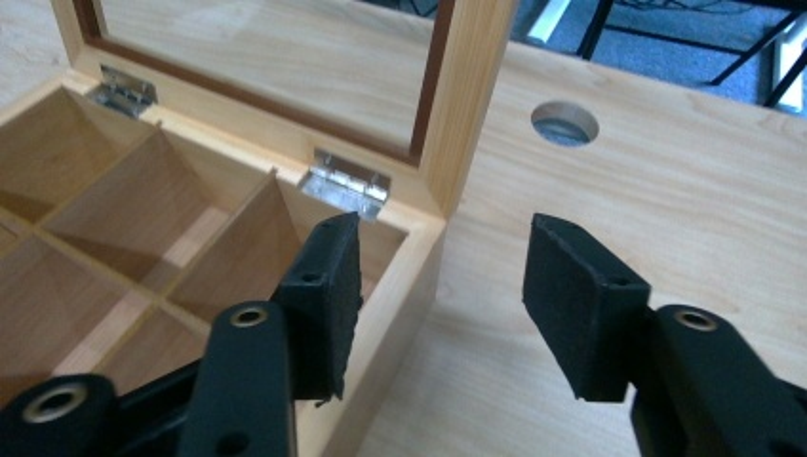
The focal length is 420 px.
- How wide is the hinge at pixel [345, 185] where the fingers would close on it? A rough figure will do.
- About 20 millimetres.
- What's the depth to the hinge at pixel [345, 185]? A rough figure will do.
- About 180 millimetres.
